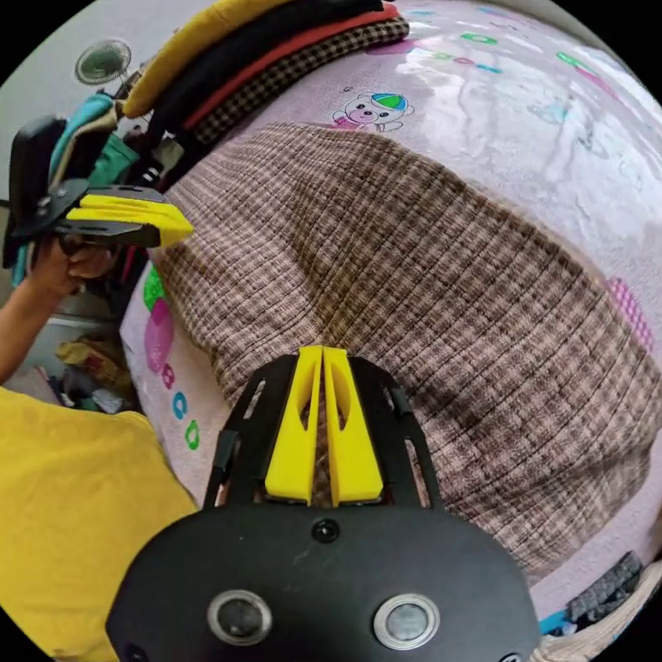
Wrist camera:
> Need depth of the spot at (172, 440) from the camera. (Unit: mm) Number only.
279
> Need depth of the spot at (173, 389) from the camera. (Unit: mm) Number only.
295
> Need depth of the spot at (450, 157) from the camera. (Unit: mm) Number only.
165
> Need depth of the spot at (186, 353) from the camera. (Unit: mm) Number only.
291
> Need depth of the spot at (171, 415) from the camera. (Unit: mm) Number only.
288
